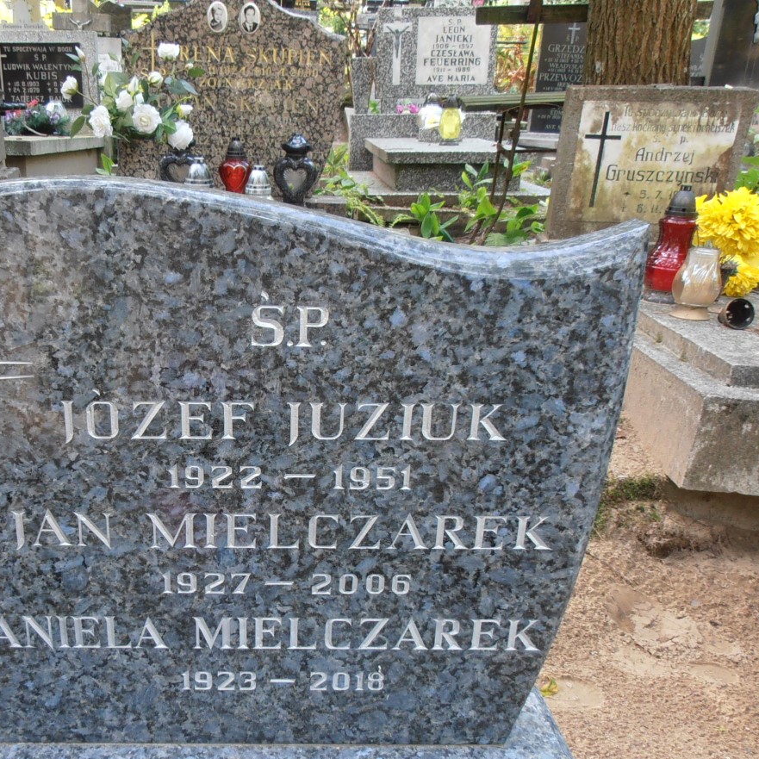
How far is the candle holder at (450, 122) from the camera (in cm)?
479.9
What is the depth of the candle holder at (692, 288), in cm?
207.0
